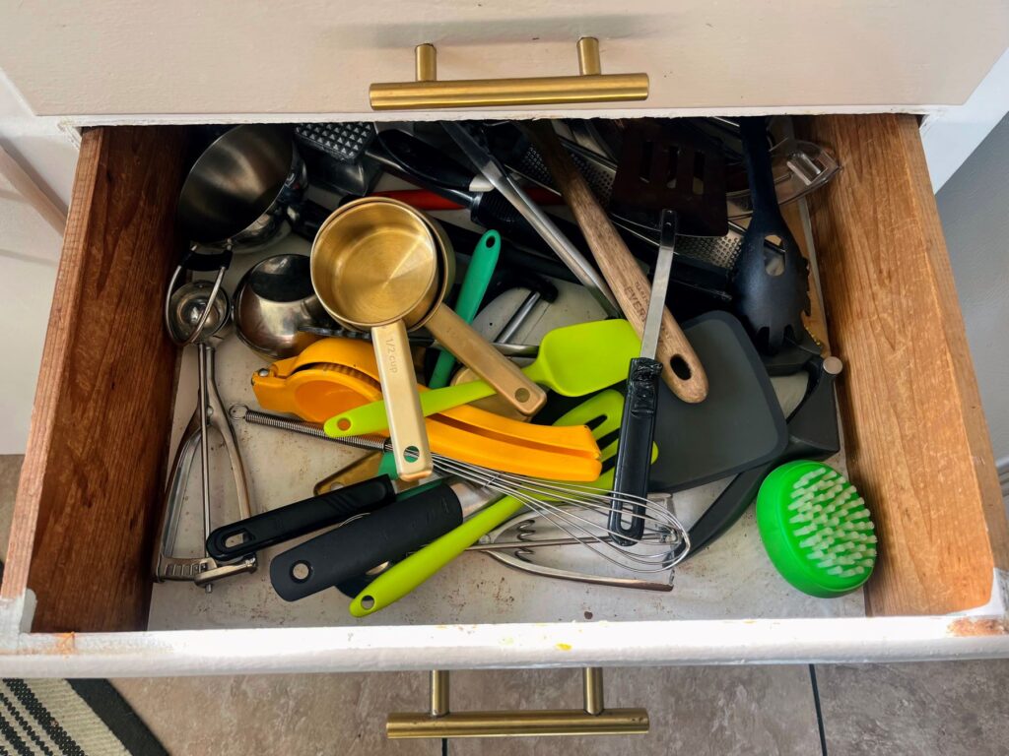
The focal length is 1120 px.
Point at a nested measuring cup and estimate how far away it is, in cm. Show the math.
Position in the image: (381, 303)
Edge pixels: (362, 205), (418, 476)
Apparent span = sqrt((418 - 362)^2 + (476 - 205)^2) = 277 px
Physical span: about 14.6 cm
Depth = focal length * physical span / apparent span = 1120 * 14.6 / 277 = 59.0 cm
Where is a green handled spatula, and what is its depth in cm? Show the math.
Position in the image: (552, 369)
Edge pixels: (328, 432), (639, 342)
Apparent span = sqrt((639 - 328)^2 + (432 - 342)^2) = 324 px
Physical span: about 17.9 cm
Depth = focal length * physical span / apparent span = 1120 * 17.9 / 324 = 61.9 cm
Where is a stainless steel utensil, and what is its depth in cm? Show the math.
Position in the image: (544, 501)
Edge pixels: (237, 405), (689, 549)
Apparent span = sqrt((689 - 237)^2 + (549 - 405)^2) = 474 px
Physical span: about 25.9 cm
Depth = focal length * physical span / apparent span = 1120 * 25.9 / 474 = 61.2 cm
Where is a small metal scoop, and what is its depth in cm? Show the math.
Position in the image: (196, 434)
Edge pixels: (196, 583), (202, 281)
Apparent span = sqrt((202 - 196)^2 + (583 - 281)^2) = 302 px
Physical span: about 17.3 cm
Depth = focal length * physical span / apparent span = 1120 * 17.3 / 302 = 64.2 cm
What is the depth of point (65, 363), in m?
0.545
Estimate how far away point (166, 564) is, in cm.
61.1
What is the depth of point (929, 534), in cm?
55.7
